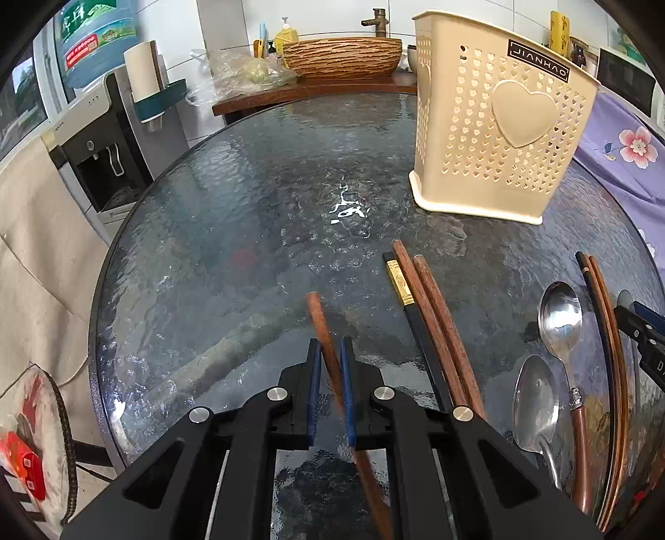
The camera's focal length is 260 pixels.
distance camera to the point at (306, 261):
17.1 cm
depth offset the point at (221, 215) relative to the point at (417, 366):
8.9 cm
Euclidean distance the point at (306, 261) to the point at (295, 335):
5.4 cm
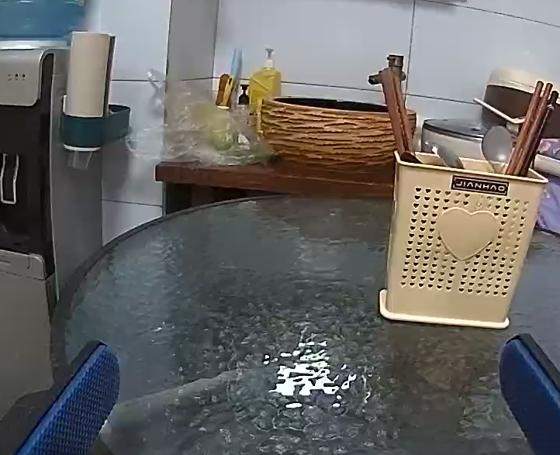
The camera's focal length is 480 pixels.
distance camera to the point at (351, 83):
137.9 cm
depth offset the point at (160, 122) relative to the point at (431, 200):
66.2 cm
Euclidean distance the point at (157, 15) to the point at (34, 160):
43.6 cm
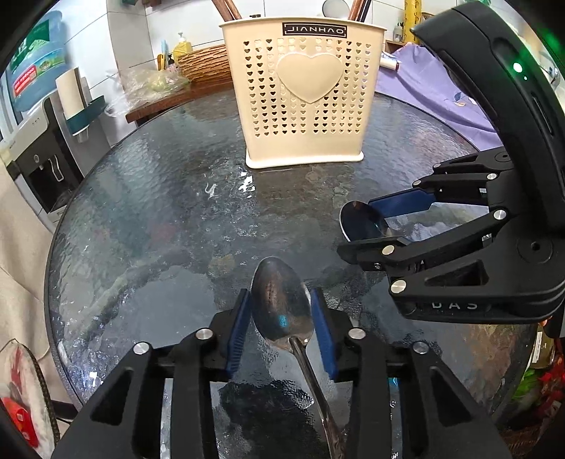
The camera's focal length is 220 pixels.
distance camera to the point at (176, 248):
16.6 cm
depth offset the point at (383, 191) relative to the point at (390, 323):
7.6 cm
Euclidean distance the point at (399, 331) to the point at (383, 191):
13.6 cm
